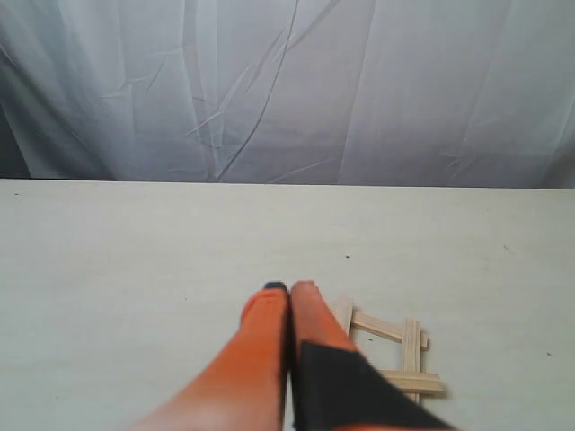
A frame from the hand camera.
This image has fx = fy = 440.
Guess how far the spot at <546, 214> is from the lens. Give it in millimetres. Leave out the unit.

800

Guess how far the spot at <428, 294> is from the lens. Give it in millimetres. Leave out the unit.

562

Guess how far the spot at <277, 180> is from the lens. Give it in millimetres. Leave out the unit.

920

